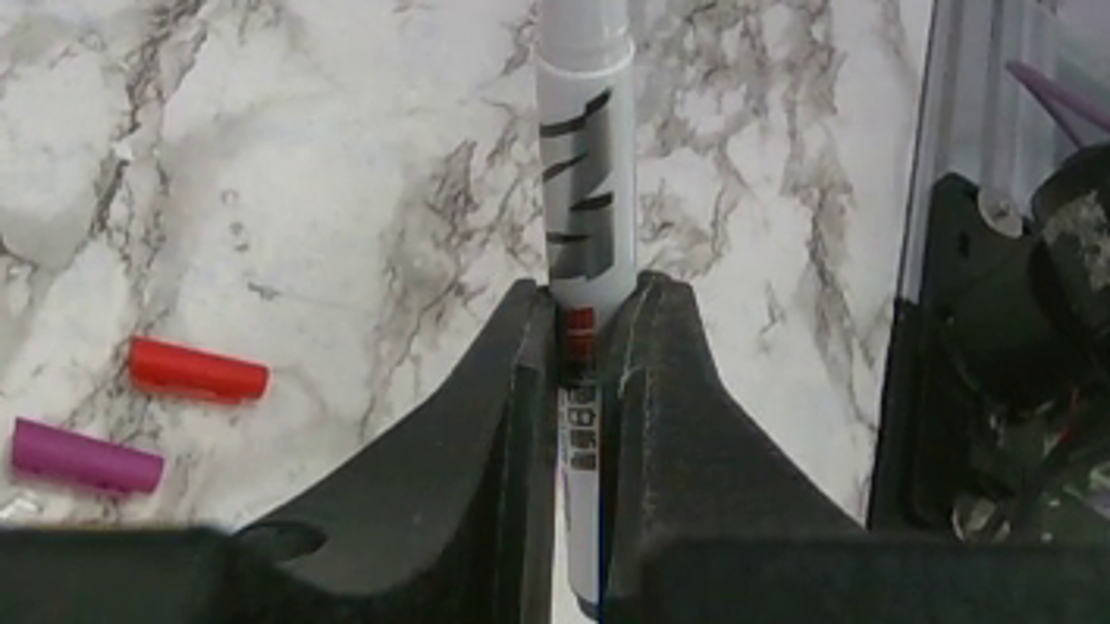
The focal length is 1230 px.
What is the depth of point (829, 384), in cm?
51.7
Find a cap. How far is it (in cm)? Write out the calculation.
Pixel: (164, 368)
Edges: (129, 359), (263, 391)
Apparent size = √((263 − 129)² + (391 − 359)²) = 138 px
True size ≈ 4.0 cm
Distance from the camera = focal length × true size / apparent size = 1230 × 4.0 / 138 = 35.7 cm
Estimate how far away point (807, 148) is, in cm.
59.0
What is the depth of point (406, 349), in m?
0.42
